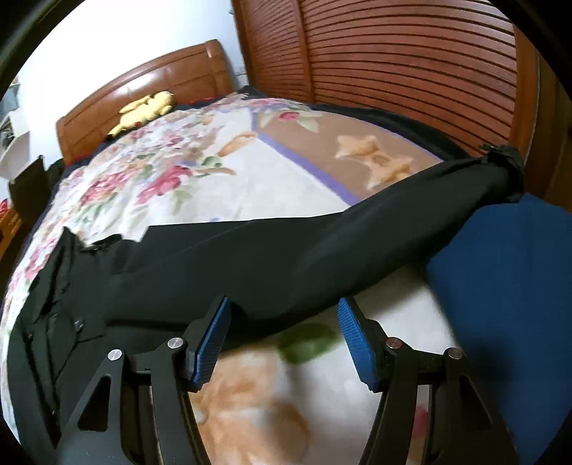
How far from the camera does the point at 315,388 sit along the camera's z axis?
0.122 metres

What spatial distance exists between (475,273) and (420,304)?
50 mm

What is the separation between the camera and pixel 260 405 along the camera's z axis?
0.119 meters

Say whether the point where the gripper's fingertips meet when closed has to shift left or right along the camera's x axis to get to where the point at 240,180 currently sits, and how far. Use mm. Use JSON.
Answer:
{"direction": "left", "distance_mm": 70}

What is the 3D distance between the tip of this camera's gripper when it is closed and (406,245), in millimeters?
78

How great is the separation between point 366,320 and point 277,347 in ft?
0.274

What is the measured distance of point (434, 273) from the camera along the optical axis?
0.139m

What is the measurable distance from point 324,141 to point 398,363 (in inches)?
11.78

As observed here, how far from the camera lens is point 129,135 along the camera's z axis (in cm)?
107.0

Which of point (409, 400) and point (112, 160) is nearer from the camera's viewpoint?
point (409, 400)

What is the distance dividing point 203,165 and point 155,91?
56.83 inches

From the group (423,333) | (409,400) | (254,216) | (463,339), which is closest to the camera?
(409,400)

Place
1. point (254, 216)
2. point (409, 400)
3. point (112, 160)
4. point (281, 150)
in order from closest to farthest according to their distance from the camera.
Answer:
point (409, 400), point (254, 216), point (281, 150), point (112, 160)

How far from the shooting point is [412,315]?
142 millimetres

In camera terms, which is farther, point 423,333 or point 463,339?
point 423,333

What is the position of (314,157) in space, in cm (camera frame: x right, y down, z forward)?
(3.3, -10.2, 28.7)

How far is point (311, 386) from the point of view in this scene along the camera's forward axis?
12.3cm

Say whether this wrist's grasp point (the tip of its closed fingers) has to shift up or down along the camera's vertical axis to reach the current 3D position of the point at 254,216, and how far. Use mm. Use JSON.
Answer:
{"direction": "up", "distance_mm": 59}

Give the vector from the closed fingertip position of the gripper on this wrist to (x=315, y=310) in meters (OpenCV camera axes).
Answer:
(0.015, 0.008, 0.001)

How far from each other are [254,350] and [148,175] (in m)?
0.514

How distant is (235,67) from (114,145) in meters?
1.058

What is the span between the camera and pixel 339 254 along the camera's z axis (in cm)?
13.6

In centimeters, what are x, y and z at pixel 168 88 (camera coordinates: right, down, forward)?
(-86.6, -105.6, 122.6)

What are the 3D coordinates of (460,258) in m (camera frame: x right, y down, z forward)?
(0.116, 0.015, 0.123)

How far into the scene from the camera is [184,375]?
60 mm

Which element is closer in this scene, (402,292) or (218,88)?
(402,292)

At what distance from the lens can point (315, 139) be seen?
31.2cm
